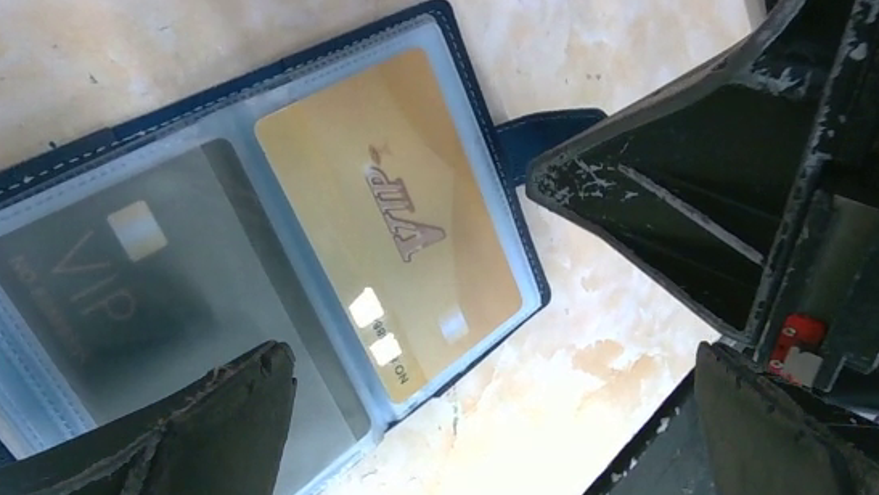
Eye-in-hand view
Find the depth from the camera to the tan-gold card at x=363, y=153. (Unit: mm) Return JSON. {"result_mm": 182}
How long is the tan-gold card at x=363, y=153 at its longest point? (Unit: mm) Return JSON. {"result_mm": 85}
